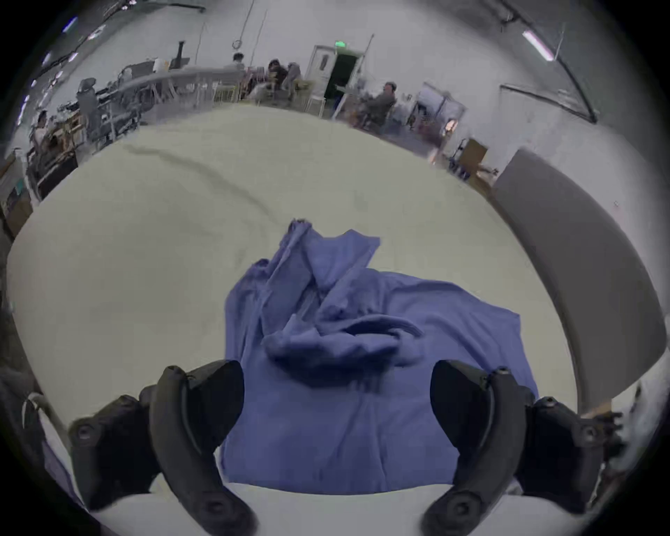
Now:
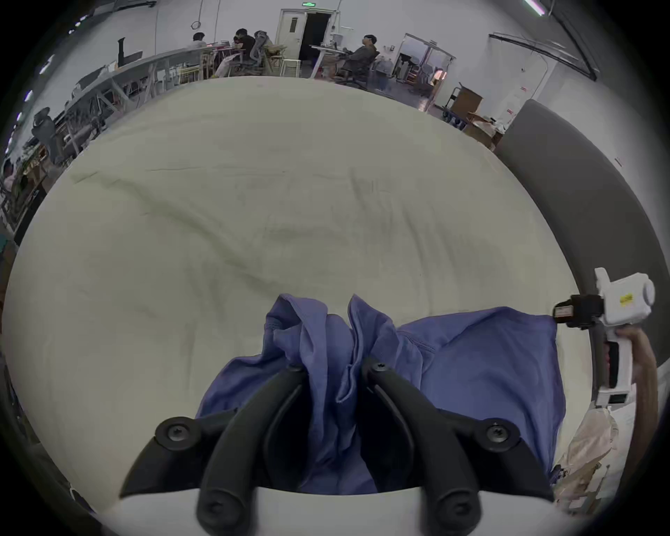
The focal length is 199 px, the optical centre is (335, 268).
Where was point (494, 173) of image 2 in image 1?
[484, 214]
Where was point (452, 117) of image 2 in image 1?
[457, 167]
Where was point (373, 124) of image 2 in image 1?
[383, 166]
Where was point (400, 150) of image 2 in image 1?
[402, 187]
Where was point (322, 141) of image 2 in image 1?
[344, 172]
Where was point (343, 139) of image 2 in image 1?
[359, 174]
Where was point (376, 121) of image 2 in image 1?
[385, 163]
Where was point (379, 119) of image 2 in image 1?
[388, 162]
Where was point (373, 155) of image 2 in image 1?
[380, 187]
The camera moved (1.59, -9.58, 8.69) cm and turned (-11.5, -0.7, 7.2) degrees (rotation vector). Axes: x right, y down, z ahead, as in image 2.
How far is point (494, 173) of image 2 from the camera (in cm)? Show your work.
Same point in image 1: (484, 214)
Lens distortion: too large to triangulate
Depth by eye ≈ 57.8 cm
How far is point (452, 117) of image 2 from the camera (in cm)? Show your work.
Same point in image 1: (457, 167)
Lens distortion: too large to triangulate
Depth by eye ≈ 347.6 cm
